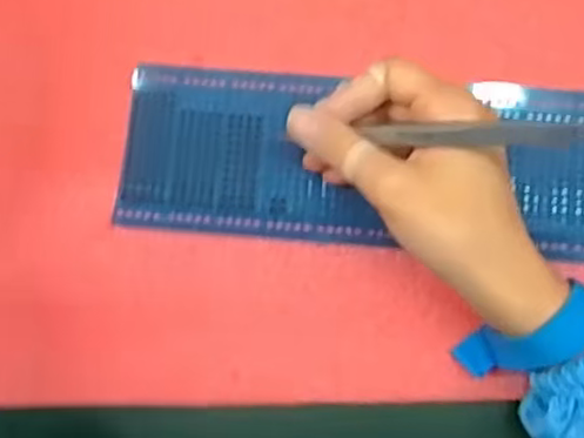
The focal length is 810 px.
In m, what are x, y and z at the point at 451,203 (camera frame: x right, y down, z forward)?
(0.064, -0.006, 0.322)

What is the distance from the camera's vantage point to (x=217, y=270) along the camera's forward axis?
1.294 ft

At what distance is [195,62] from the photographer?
0.41 m

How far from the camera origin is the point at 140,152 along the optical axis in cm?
40.4

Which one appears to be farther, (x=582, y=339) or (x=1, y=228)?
(x=1, y=228)

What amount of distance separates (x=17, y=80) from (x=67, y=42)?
31mm

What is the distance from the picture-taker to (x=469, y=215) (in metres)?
0.32

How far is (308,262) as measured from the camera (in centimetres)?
39.2

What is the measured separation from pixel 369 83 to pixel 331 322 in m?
0.12

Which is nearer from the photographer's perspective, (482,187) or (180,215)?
(482,187)

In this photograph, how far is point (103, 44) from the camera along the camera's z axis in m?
0.41

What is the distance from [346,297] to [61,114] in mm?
168

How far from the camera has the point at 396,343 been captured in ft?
1.25

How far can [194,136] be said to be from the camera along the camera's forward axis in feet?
1.33

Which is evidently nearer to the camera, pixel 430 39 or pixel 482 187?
pixel 482 187

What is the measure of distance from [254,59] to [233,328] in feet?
0.44

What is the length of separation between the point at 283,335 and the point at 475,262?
0.11m

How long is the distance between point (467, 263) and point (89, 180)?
19.0 centimetres

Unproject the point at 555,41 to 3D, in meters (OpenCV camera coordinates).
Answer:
(0.130, -0.087, 0.394)

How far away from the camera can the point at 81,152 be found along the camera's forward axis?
15.90 inches

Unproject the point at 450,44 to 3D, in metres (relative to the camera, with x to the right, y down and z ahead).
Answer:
(0.079, -0.087, 0.401)
